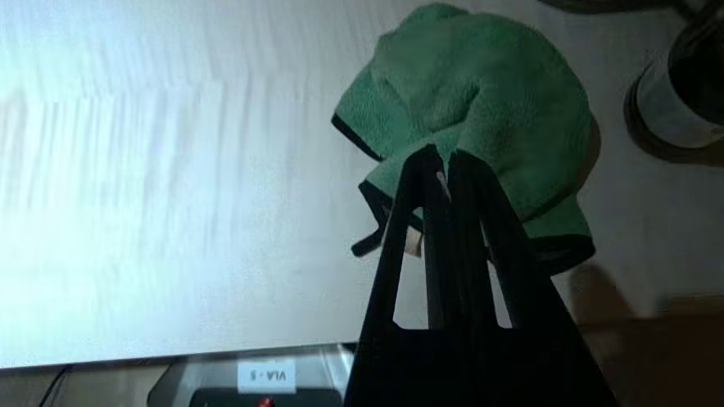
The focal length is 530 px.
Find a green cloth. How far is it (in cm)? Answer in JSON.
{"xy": [466, 86], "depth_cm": 30.3}
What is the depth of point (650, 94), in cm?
30.4
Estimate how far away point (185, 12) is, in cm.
41.4
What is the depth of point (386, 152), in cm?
36.7
